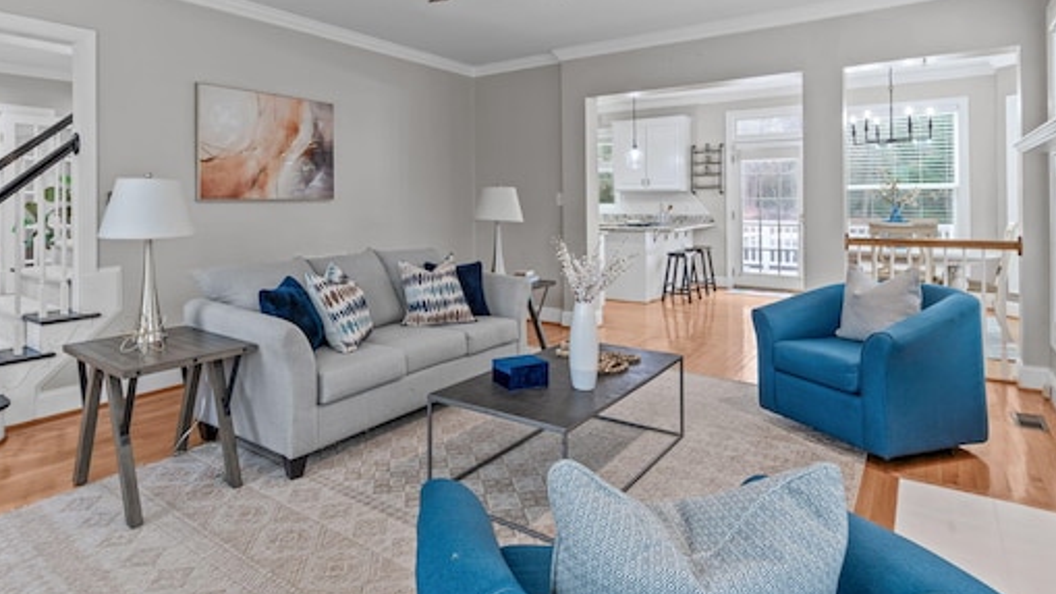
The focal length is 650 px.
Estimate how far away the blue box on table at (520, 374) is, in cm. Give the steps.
Edges: (491, 374), (548, 370)
Actual size: about 25.1 cm
Size in pixels = sqrt((548 - 491)^2 + (374 - 370)^2) = 57 px
Distance from the camera = focal length * actual size / size in pixels = 650 * 25.1 / 57 = 286.2 cm
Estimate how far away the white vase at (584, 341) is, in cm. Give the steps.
Edges: (586, 302), (582, 391)
Actual size: about 38.4 cm
Size in pixels = sqrt((586 - 582)^2 + (391 - 302)^2) = 89 px
Distance from the camera = focal length * actual size / size in pixels = 650 * 38.4 / 89 = 280.4 cm
